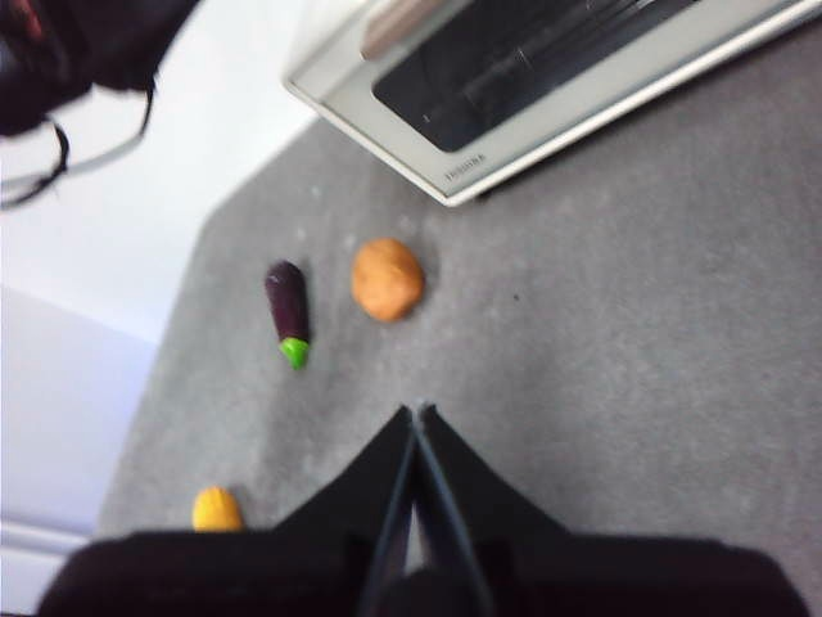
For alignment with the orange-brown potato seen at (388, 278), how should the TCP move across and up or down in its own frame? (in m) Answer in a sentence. The gripper should go 0.027 metres to the left and 0.083 metres down.
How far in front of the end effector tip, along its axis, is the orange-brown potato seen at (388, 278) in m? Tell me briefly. 0.351 metres or so.
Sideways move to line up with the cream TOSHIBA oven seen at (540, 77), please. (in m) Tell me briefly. Probably 0.080 metres to the right.
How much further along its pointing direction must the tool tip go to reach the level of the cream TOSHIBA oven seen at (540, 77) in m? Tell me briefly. I'd say 0.301 metres.
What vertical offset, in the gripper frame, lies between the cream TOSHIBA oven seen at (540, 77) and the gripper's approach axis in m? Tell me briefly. Estimate: 0.075 metres up.
